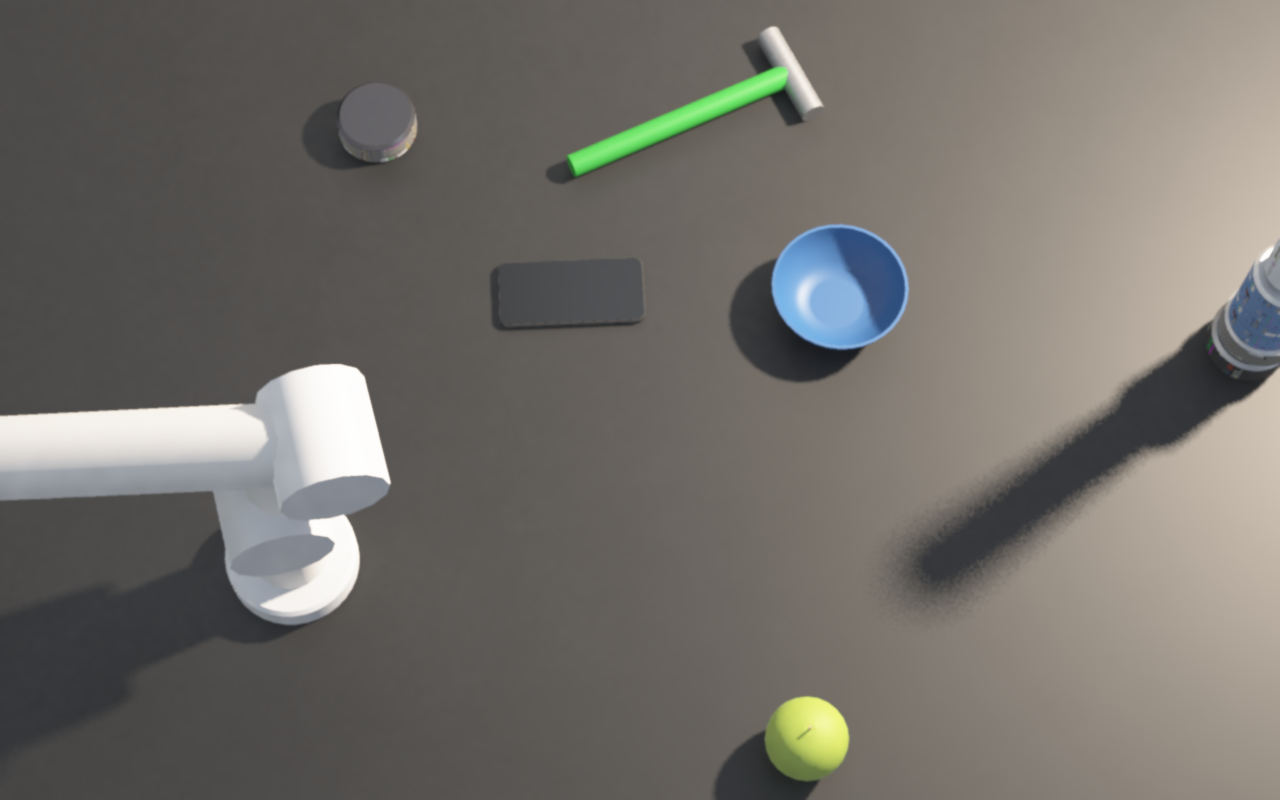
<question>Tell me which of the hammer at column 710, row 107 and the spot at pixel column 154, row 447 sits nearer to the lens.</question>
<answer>the spot at pixel column 154, row 447</answer>
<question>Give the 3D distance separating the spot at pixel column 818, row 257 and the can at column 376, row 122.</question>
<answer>50 centimetres</answer>
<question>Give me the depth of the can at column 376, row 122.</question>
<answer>258 centimetres</answer>
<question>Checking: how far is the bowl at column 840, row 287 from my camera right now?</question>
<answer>254 centimetres</answer>
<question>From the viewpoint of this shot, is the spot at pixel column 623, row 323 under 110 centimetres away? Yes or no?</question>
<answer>no</answer>
